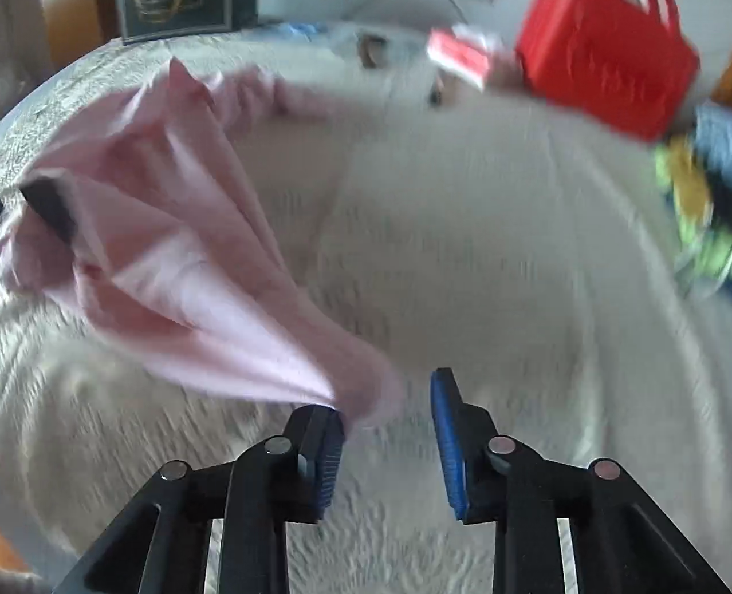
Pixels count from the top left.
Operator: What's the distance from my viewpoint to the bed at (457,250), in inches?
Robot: 10.2 inches, roughly.
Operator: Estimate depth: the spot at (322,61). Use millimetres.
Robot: 413 millimetres or so.
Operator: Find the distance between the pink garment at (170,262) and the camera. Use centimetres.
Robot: I'd say 16.9 centimetres.
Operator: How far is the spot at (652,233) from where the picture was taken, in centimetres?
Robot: About 31.6 centimetres from the camera.
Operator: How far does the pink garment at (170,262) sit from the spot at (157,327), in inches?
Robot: About 1.5 inches apart.
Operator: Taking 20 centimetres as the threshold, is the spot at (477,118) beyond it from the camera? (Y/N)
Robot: Y.
